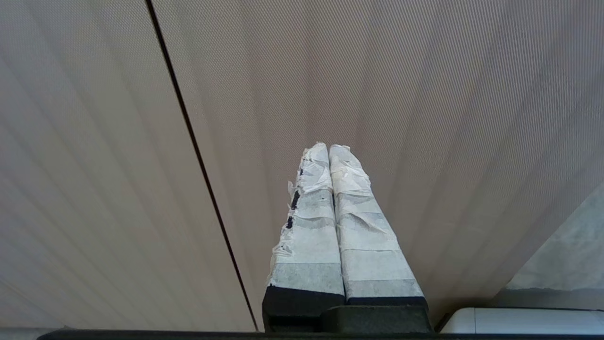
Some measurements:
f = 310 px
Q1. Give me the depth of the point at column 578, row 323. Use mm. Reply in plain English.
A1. Roughly 475 mm from the viewpoint.

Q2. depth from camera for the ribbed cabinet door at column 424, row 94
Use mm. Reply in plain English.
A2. Depth: 241 mm.

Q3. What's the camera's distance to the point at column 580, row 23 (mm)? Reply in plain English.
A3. Somewhere near 204 mm.

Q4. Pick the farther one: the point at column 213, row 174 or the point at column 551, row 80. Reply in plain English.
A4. My answer is the point at column 213, row 174.

